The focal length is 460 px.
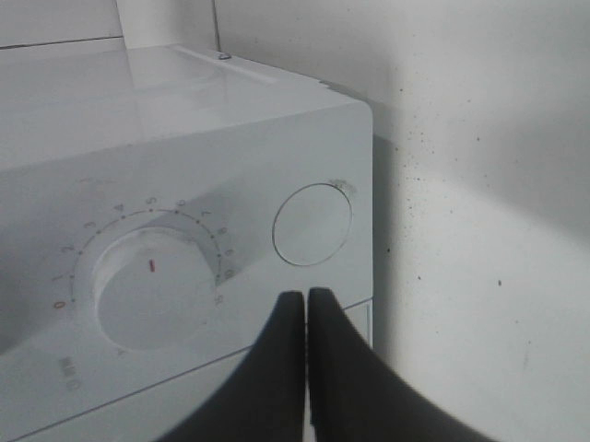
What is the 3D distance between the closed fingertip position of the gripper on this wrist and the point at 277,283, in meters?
0.050

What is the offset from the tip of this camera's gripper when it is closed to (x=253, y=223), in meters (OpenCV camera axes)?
(-0.015, -0.025, 0.036)

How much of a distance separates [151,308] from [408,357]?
0.119m

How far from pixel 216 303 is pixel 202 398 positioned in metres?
0.042

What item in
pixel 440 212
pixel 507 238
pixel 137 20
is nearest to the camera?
pixel 507 238

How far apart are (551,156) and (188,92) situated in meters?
0.134

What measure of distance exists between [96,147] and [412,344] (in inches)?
5.83

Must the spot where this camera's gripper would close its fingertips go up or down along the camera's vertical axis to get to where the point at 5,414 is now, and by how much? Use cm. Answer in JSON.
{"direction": "down", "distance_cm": 3.3}

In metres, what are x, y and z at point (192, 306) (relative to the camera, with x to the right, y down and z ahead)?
(-0.032, 0.031, 0.143)

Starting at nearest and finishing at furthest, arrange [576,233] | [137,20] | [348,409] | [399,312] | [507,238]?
[348,409], [576,233], [507,238], [399,312], [137,20]

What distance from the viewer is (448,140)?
0.533 feet

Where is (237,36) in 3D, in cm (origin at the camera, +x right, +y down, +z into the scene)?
(-4.1, -11.9, 32.6)

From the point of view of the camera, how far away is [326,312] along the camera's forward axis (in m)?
0.104

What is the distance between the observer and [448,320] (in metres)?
0.177

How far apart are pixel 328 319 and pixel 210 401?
0.036 meters

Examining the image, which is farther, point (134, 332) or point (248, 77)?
point (248, 77)

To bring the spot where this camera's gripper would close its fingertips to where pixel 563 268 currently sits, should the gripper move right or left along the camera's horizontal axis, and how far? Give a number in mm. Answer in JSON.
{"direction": "right", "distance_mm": 74}

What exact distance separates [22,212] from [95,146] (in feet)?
0.084

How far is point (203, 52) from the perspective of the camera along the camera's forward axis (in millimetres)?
311

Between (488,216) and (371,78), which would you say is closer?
(488,216)

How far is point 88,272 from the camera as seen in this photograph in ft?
0.447

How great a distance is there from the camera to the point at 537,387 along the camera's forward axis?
0.470 feet

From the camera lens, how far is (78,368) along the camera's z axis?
0.483ft

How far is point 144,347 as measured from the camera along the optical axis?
0.464ft

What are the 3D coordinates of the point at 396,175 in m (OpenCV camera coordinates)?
(0.042, -0.012, 0.193)

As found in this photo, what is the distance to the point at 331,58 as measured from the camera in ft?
0.726
